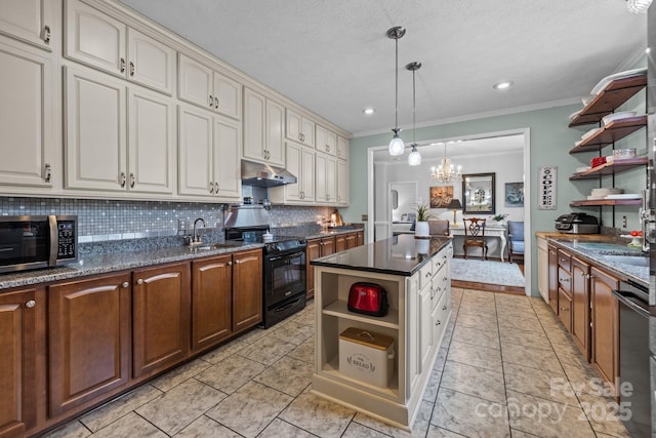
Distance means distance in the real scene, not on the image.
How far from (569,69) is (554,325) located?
8.63ft

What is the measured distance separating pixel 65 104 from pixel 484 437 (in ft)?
10.3

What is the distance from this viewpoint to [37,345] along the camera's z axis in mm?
1431

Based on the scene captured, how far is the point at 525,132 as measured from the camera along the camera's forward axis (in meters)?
3.88

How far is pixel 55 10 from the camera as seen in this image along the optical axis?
1.71 meters

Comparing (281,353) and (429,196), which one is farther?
(429,196)

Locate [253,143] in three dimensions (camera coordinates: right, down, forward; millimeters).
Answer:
(-838, -856, 3137)

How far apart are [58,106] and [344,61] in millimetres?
2238

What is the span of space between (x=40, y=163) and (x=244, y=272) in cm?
158

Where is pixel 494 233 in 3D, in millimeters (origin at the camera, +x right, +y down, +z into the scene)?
(3852, 332, 6430)

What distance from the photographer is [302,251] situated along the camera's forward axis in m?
3.36

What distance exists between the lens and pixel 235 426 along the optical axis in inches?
62.1

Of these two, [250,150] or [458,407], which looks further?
[250,150]

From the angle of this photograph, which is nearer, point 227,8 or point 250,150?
point 227,8

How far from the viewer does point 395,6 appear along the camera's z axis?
1984 millimetres

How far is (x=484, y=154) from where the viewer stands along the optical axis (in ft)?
22.6

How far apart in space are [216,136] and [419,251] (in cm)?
215

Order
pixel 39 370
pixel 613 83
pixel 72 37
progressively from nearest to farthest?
pixel 39 370 < pixel 72 37 < pixel 613 83

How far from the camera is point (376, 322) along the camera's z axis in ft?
5.37

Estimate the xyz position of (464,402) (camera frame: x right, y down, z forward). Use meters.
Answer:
(0.86, 1.16, 1.76)

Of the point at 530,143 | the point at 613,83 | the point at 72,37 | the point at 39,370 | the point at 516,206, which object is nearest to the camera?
the point at 39,370

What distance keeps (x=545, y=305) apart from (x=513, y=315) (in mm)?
702

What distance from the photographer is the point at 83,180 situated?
1.84 m
